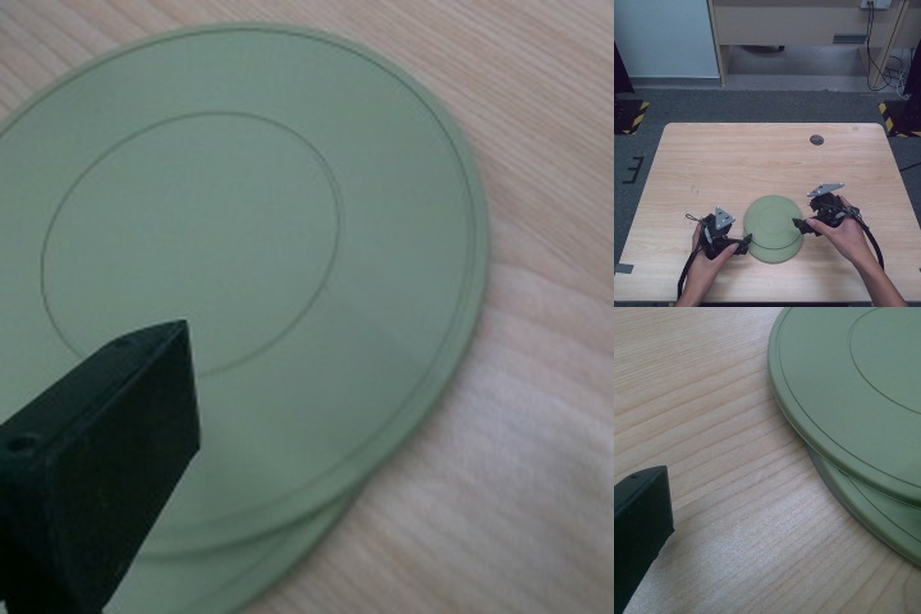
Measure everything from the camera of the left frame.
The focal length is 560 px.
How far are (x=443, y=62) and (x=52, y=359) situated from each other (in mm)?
150

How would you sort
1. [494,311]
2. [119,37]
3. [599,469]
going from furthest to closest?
[119,37] → [494,311] → [599,469]

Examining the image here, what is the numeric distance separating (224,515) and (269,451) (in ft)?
0.057

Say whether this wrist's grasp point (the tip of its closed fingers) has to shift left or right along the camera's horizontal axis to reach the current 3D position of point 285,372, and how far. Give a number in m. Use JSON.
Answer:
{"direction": "left", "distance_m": 0.032}

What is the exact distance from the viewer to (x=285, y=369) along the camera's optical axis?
0.141m

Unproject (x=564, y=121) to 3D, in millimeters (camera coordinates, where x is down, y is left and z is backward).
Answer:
(-59, -81, -166)

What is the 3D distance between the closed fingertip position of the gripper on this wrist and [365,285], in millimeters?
40

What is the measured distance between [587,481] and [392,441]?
49 millimetres

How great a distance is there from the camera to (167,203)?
0.167 meters

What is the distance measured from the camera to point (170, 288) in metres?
0.157

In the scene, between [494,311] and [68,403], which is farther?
[494,311]

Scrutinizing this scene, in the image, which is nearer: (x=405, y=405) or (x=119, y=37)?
(x=405, y=405)

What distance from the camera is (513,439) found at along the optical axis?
134mm

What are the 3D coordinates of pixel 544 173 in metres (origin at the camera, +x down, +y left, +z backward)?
(-0.041, -0.072, -0.160)

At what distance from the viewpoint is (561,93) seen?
17.0 cm

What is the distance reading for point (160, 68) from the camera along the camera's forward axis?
0.191 metres

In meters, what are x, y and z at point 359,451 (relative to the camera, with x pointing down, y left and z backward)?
(0.034, -0.013, -0.131)

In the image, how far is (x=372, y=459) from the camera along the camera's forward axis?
13.2cm

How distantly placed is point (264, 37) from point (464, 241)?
0.326 feet

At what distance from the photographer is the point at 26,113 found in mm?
193

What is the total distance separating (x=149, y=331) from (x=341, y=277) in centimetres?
6.9

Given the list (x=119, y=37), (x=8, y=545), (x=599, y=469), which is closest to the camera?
(x=8, y=545)

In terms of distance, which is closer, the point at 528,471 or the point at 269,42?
the point at 528,471

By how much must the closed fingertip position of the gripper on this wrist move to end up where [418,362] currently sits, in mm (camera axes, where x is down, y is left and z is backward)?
(7, -1, -27)

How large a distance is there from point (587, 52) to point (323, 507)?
0.166 metres

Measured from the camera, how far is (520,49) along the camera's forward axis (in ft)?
0.590

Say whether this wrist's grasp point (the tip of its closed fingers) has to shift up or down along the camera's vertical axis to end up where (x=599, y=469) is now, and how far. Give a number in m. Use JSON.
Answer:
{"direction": "down", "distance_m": 0.034}
